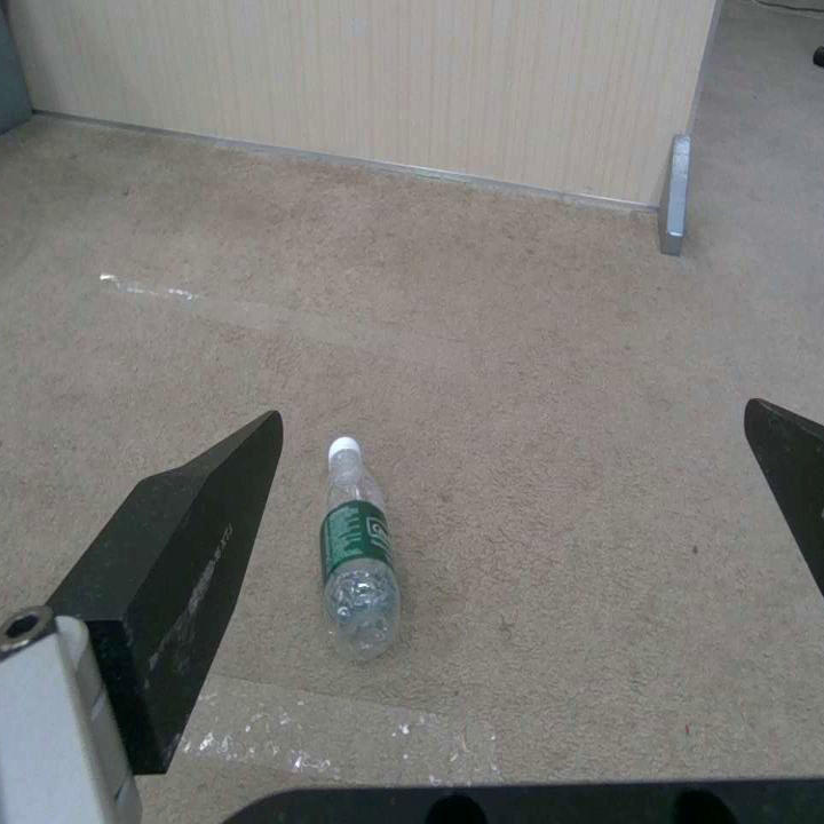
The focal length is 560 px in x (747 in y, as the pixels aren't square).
What's the actual width across the bottle? Answer in centimetres. Round it.
6 centimetres
Need depth of the bottle from the camera. Answer in centimetres. Round it.
45 centimetres
